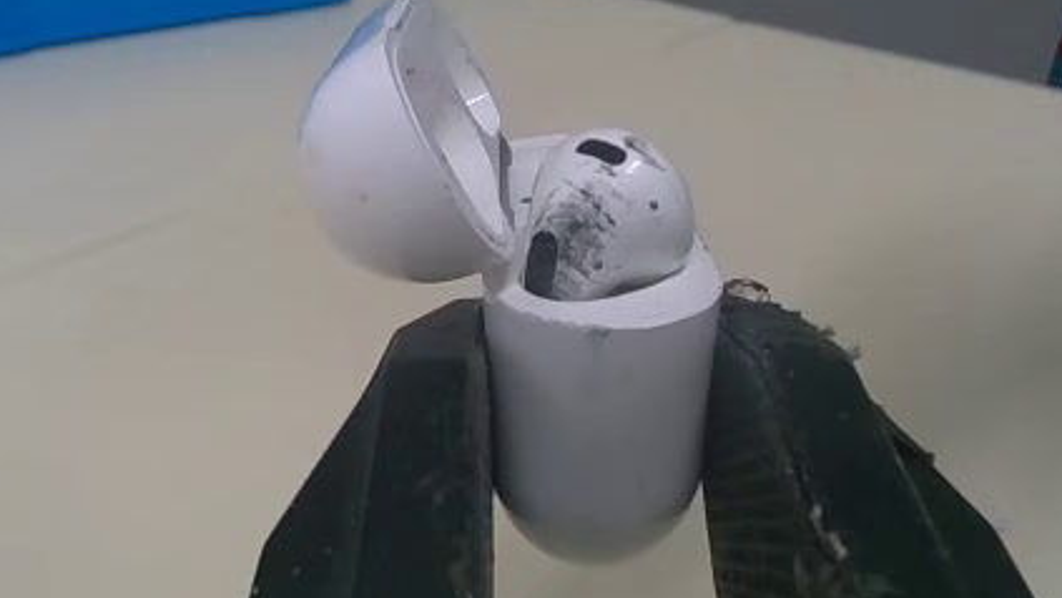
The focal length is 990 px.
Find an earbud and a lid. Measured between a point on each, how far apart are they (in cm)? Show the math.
Earbud: at (608, 229), depth ≈ 7.9 cm
Lid: at (402, 146), depth ≈ 7.9 cm
Gap in the image plane ≈ 1.8 cm
Depth gap = 7.9 - 7.9 = 0.0 cm
Distance = √(gap in the image plane² + depth gap²) = √(1.8² + 0.0²) = 1.8 cm
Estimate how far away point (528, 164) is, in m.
0.086
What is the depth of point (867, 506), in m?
0.064
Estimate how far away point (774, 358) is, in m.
0.077
